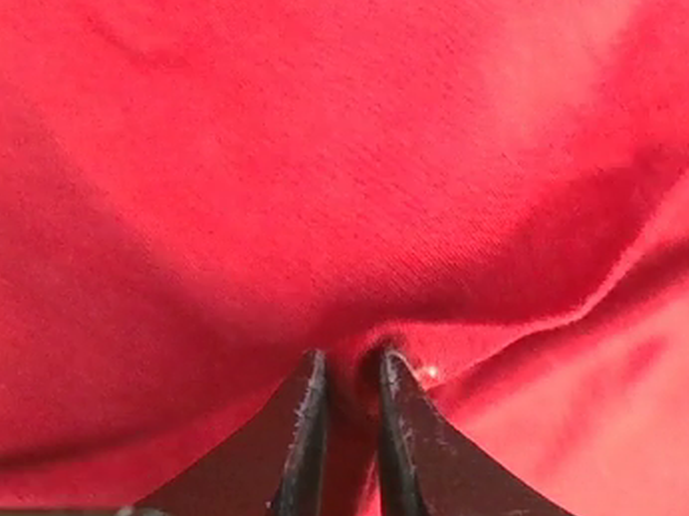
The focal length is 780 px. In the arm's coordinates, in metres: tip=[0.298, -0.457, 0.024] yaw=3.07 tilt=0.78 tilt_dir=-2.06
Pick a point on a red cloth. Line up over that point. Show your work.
Red cloth: at (114, 102)
Where the gripper would land: (350, 383)
Gap right in the image ≈ -0.041 m
Gap up in the image ≈ 0.052 m
Image right, in the arm's axes = (cos(yaw), sin(yaw)) = (cos(3.07), sin(3.07)) = (-0.997, 0.072)
Image up, in the arm's axes = (-sin(yaw), cos(yaw)) = (-0.072, -0.997)
Move = gap right × image right + gap up × image up = -0.041 × (-0.997, 0.072) + 0.052 × (-0.072, -0.997) = (0.037, -0.055) m
Goal = tip + move = (0.298, -0.457) + (0.037, -0.055) = (0.335, -0.512) m
Distance to move = √(0.037² + (-0.055)²) = 0.066 m
Lined up before moving (within 0.02 m)? 0.066 ≥ 0.02, so no
